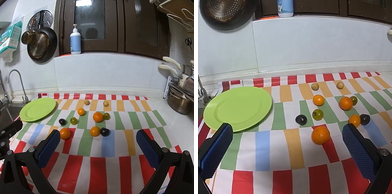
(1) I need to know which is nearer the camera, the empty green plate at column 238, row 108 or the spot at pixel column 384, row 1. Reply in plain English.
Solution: Looking at the empty green plate at column 238, row 108 and the spot at pixel column 384, row 1, what sits nearer the lens is the empty green plate at column 238, row 108.
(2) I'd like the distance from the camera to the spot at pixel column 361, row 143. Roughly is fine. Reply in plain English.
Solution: The spot at pixel column 361, row 143 lies at roughly 8 centimetres from the camera.
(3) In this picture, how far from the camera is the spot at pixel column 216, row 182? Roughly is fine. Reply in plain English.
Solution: The camera sees the spot at pixel column 216, row 182 at a depth of 19 centimetres.
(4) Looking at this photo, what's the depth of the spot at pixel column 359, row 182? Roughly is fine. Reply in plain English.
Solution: Looking through the camera, the spot at pixel column 359, row 182 is about 19 centimetres away.
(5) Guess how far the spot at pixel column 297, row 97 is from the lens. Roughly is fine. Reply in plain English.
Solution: The spot at pixel column 297, row 97 has a depth from the camera of 43 centimetres.
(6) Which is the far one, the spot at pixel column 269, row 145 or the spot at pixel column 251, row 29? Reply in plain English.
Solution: Between the spot at pixel column 269, row 145 and the spot at pixel column 251, row 29, the object deeper in the scene is the spot at pixel column 251, row 29.
